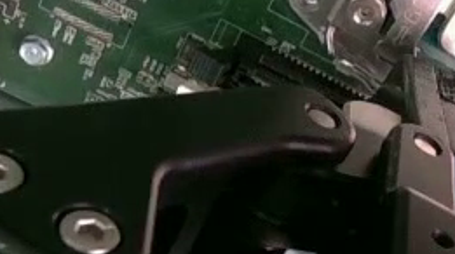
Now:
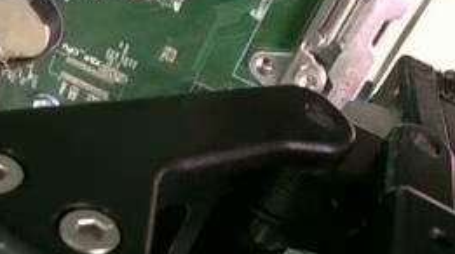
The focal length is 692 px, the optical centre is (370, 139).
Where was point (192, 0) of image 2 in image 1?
out of view
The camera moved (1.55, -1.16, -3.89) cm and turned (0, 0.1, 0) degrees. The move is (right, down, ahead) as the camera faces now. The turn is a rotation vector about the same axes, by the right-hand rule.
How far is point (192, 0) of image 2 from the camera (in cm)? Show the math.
In image 1: out of view, so can't triangulate
Depth ≈ 18.9 cm
